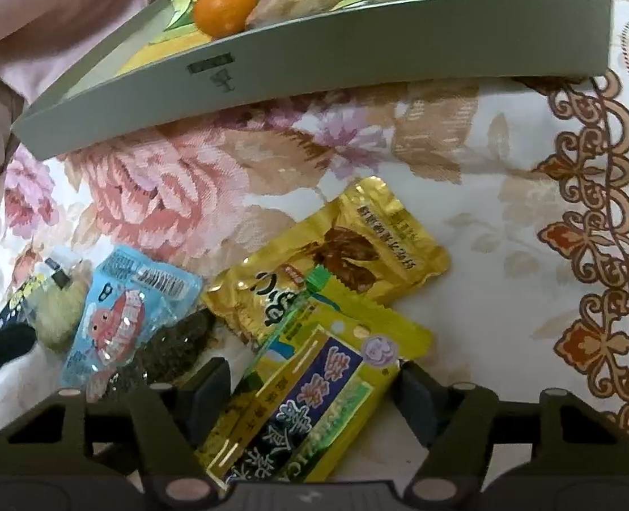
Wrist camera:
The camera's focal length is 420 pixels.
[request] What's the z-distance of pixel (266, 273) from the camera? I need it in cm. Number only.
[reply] 19.3
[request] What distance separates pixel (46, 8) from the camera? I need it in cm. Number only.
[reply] 32.2
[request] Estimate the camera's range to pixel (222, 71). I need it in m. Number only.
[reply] 0.167
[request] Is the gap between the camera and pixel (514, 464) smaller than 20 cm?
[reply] yes
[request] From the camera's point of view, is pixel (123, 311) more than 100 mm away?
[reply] yes
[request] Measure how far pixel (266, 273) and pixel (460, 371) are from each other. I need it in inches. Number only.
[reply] 3.8
